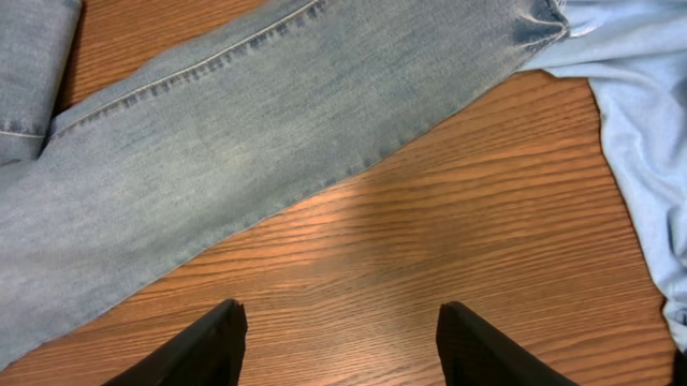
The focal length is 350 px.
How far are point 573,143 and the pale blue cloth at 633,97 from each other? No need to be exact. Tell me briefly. Looks like 52 millimeters.
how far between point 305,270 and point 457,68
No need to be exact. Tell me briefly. Around 210 millimeters.
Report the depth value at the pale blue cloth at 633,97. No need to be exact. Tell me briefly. Approximately 262 millimeters.
